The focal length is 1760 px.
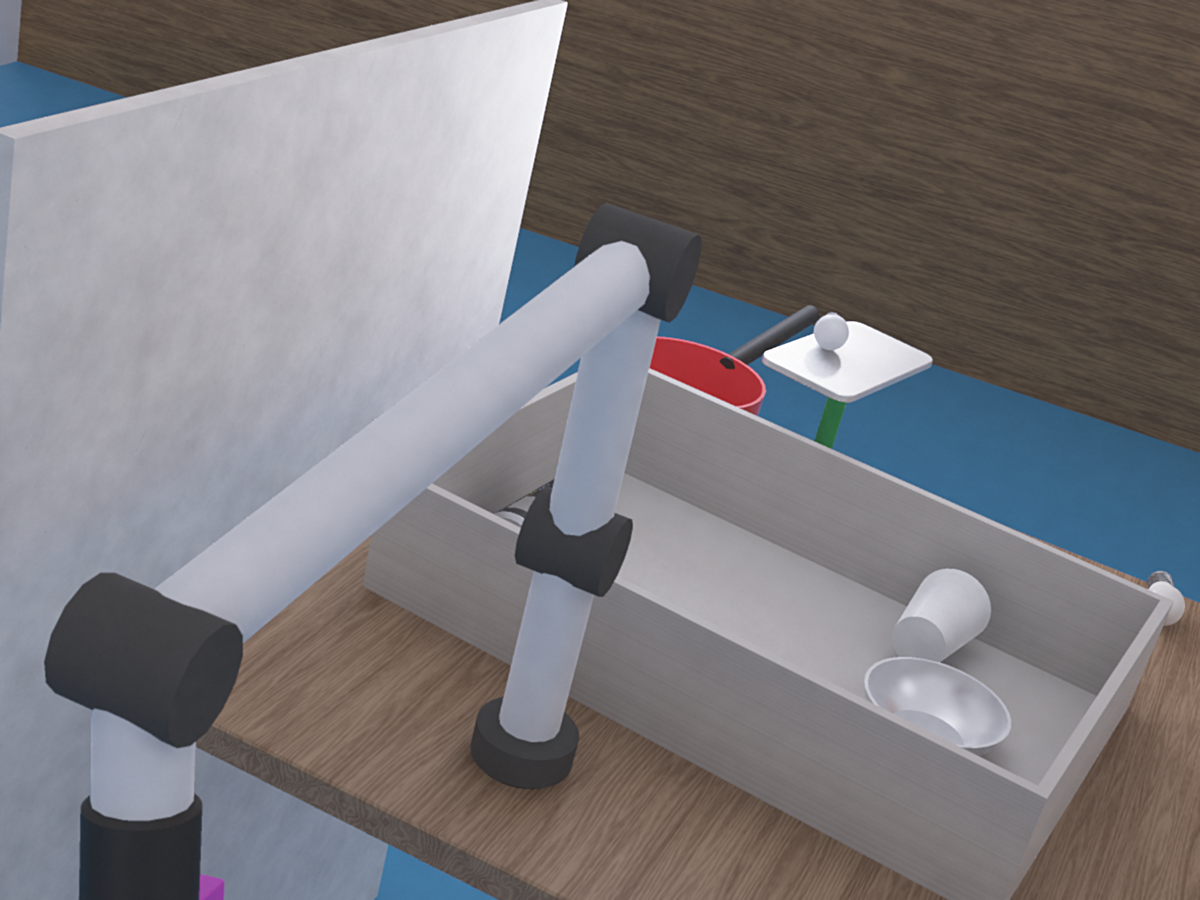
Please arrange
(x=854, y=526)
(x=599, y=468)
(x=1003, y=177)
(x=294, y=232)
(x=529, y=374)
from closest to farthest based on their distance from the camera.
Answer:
(x=529, y=374), (x=599, y=468), (x=294, y=232), (x=854, y=526), (x=1003, y=177)

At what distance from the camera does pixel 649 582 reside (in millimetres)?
1650

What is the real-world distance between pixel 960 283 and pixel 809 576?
3246 millimetres

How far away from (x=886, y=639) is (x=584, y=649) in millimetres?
356

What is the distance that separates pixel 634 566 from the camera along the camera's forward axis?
65.76 inches

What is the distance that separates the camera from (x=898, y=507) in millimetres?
1693

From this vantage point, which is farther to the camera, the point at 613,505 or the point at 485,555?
the point at 485,555

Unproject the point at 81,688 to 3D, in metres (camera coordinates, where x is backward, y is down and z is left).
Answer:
(-0.797, 0.108, 0.235)

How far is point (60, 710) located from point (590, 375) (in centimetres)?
64.7

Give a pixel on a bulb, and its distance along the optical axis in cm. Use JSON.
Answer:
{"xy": [831, 332], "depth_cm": 181.2}

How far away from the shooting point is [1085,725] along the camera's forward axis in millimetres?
1366

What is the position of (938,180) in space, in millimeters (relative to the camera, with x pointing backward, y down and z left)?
(-4741, -728, -914)

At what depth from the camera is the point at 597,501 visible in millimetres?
1239

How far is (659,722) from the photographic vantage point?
1420 mm

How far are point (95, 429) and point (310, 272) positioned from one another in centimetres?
30.7

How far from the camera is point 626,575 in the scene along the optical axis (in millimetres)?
1652

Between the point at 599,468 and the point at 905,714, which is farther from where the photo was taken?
the point at 905,714

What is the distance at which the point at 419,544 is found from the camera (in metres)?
1.493
